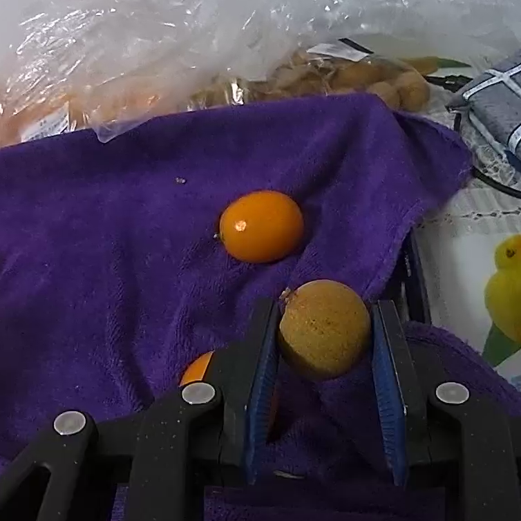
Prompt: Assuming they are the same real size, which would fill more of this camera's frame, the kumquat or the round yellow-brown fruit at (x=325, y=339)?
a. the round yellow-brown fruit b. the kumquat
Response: a

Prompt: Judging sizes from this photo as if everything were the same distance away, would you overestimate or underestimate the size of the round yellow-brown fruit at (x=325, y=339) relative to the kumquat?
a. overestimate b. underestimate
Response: a

